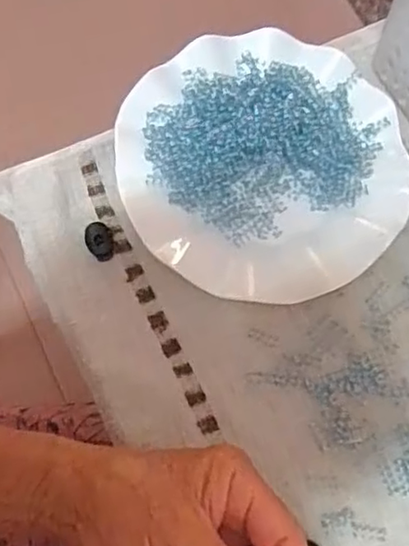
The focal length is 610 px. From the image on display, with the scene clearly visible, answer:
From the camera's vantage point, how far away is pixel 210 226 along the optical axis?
1.292ft

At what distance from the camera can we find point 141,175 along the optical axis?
0.386m

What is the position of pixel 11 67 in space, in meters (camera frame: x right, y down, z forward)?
(-0.526, -0.561, 1.638)

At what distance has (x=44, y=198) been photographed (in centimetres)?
39.5

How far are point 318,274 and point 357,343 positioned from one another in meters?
0.049

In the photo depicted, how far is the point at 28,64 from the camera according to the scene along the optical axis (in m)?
1.662

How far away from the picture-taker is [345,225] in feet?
1.307

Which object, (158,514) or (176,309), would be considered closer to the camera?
(158,514)

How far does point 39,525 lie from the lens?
315 mm

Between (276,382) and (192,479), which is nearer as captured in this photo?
(192,479)

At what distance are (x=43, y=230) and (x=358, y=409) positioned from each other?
225mm

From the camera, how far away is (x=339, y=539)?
356 millimetres

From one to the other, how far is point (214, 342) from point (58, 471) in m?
0.120

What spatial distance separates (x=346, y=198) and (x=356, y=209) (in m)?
0.010

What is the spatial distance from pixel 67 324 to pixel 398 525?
0.227 meters

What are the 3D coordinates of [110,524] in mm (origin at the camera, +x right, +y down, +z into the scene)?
(-43, 115, 289)

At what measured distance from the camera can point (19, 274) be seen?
90.7 cm

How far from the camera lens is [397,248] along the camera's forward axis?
0.401 m

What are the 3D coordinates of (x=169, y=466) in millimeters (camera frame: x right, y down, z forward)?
(-17, 93, 302)

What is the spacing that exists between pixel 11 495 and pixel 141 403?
89 mm
